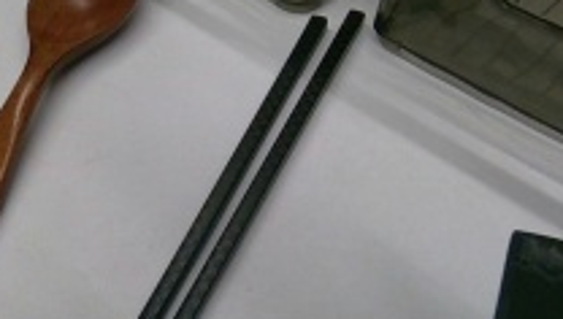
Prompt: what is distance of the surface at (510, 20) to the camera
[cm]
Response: 18.7 centimeters

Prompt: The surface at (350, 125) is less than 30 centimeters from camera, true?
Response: yes

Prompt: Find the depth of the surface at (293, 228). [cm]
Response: 16.7 centimeters

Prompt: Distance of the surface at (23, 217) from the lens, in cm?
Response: 16.1 centimeters

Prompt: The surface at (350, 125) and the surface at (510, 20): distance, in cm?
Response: 5.2 centimeters

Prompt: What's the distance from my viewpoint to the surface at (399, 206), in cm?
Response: 17.5 centimeters

